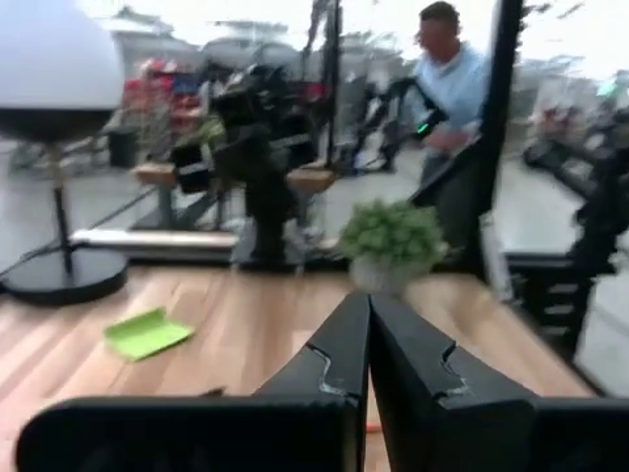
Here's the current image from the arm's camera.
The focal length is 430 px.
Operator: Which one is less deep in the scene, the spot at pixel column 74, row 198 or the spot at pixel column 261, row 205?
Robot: the spot at pixel column 261, row 205
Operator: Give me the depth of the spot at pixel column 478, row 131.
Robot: 687 mm
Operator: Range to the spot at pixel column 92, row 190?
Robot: 4784 mm
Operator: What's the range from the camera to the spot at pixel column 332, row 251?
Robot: 758 mm
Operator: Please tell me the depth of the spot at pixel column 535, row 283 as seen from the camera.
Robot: 752 mm
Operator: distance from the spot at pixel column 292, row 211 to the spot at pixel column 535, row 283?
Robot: 459 mm
